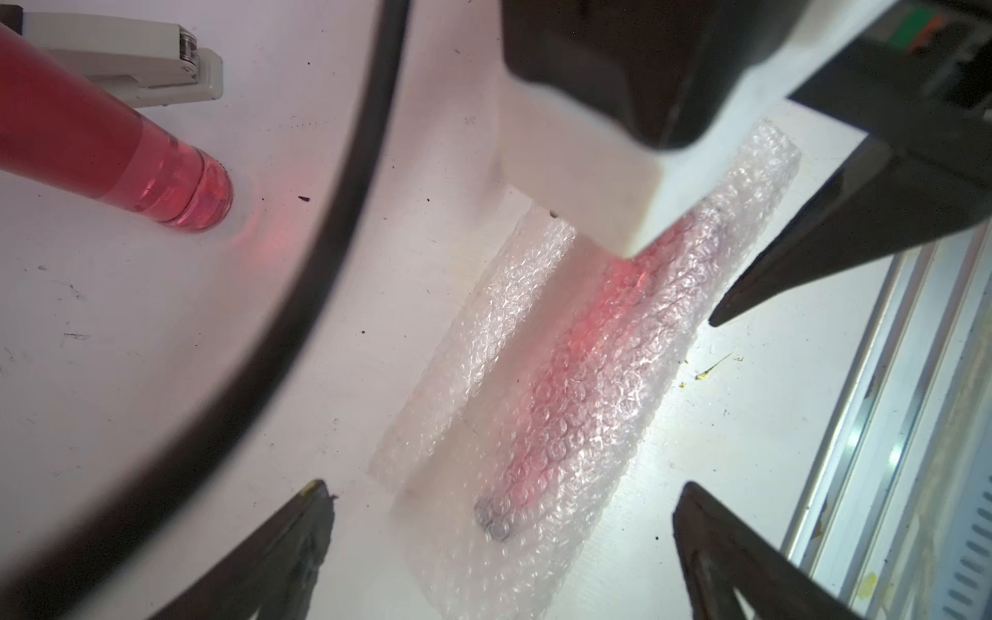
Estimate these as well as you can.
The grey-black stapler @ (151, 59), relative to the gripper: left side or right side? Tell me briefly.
Left.

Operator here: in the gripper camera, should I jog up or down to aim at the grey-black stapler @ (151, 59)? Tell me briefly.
Up in the wrist-cam view.

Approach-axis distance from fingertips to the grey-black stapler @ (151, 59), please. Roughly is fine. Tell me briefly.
205 millimeters or so.

